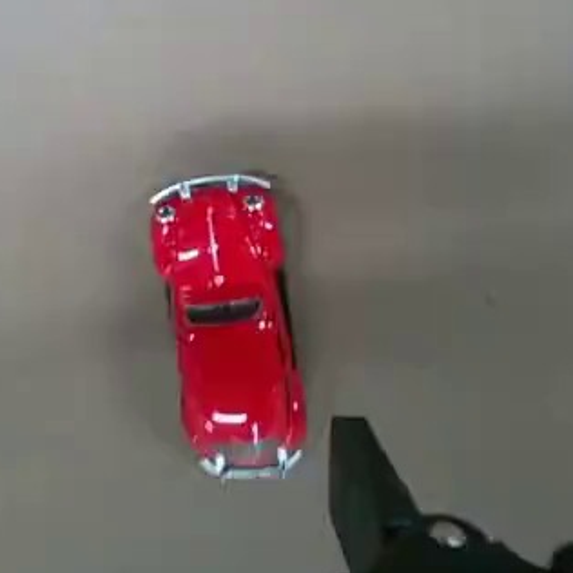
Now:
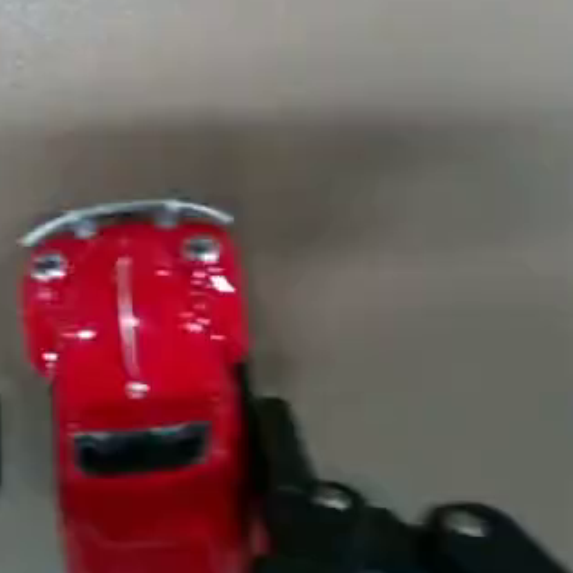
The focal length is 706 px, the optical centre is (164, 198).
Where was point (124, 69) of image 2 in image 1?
[212, 84]
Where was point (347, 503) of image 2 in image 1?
on the gripper
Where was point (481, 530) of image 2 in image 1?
on the gripper
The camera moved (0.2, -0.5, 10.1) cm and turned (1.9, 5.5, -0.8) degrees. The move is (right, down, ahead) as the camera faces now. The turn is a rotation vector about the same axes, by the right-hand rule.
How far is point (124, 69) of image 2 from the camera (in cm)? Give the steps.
Match in image 1: (212, 84)
Lens distortion: small
With the camera's turn undone = (212, 84) rotated by (-1.9, -5.5, 0.8) degrees = (145, 108)
Shift in y = 108 − 69 = 39 px
Pixels from centre = 108 − 198 = -90 px
Depth = (focal length × move down − pixels from centre × move ahead) / shift = (706 × (-0.5) − (-90) × 10.1) / 39 = (-353 − (-909)) / 39 = 556 / 39 = 14.3 cm
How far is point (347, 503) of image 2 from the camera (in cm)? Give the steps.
Match in image 1: it moves with the camera, so can't triangulate
Depth ≈ 10.2 cm
